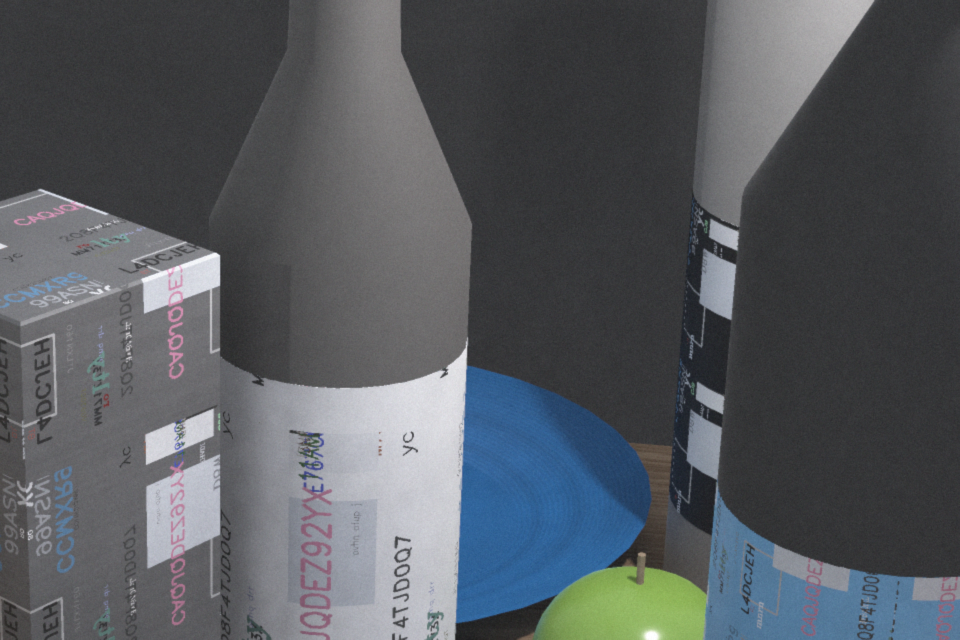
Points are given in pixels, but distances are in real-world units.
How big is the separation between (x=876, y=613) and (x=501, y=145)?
748 mm

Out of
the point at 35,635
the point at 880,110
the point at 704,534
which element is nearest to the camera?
the point at 880,110

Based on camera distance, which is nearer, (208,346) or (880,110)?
(880,110)

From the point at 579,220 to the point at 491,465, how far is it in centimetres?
37.5

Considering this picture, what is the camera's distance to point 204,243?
1.351 metres

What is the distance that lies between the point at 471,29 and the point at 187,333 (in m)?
0.660

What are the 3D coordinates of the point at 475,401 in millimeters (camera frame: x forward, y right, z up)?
(1000, -2, -34)

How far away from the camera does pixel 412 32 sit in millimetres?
1291

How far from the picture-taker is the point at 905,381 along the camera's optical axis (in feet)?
1.839

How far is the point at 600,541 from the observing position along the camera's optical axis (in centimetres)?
88.6

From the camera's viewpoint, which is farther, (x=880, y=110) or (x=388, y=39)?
(x=388, y=39)

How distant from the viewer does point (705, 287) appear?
0.819 m

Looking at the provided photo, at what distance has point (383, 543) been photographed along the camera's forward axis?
702mm

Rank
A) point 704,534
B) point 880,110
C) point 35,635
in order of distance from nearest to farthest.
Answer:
point 880,110 → point 35,635 → point 704,534

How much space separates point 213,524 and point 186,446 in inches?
1.17

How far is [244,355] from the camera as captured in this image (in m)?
0.686

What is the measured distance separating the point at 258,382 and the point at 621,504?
260 millimetres

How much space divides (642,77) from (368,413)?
24.90 inches

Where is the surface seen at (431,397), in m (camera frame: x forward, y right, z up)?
(0.694, -0.014, -0.022)

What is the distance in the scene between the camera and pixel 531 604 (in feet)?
2.869

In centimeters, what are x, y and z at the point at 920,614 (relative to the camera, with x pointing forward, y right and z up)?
(58.3, 10.6, -7.1)

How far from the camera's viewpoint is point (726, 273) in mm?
808

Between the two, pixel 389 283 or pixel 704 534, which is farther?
pixel 704 534
